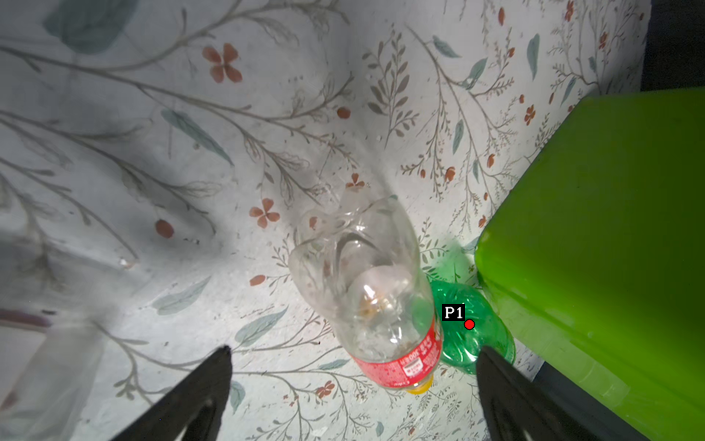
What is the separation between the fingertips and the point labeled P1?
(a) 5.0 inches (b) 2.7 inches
(a) 5.0 inches
